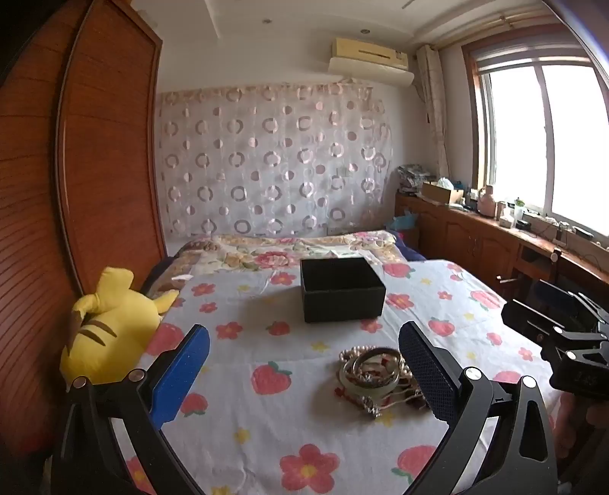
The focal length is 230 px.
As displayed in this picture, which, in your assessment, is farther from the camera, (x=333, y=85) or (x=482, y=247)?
(x=333, y=85)

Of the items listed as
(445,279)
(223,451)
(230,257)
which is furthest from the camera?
(230,257)

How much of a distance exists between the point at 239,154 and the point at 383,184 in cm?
143.9

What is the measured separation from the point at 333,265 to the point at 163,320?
33.5cm

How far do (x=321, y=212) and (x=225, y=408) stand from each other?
7.073 feet

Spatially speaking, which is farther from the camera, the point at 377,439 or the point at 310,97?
the point at 310,97

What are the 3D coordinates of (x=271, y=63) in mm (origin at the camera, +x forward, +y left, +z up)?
(1619, 311, 1851)

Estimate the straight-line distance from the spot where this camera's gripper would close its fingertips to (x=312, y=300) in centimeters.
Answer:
21.0

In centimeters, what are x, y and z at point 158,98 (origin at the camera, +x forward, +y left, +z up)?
(153.1, 141.3, 155.6)

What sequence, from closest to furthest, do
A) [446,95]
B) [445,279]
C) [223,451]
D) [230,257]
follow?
[223,451], [445,279], [230,257], [446,95]

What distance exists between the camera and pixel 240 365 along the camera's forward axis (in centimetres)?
27.4

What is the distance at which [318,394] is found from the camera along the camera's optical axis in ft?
0.77

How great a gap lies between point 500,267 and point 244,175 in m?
2.16

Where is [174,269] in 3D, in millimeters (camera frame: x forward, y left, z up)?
(1049, 648, -51)

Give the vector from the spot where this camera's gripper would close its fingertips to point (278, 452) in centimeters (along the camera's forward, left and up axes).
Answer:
(3.6, 2.5, -14.9)

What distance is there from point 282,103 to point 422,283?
80.27 inches

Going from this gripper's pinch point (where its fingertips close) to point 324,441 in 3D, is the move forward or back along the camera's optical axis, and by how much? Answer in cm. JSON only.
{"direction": "forward", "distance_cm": 4.8}

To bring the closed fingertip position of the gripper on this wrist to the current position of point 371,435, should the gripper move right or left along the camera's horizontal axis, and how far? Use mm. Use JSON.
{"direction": "right", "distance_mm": 68}

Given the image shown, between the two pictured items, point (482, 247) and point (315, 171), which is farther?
point (315, 171)

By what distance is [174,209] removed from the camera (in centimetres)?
199.2

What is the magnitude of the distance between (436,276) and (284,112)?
6.512ft

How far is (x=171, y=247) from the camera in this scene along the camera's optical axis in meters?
2.11

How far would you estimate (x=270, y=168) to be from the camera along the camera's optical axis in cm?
201.9

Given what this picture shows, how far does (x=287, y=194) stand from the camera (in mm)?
2140

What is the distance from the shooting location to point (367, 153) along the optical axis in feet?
6.78

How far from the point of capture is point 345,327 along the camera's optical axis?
1.137 ft

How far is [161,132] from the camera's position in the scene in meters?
1.68
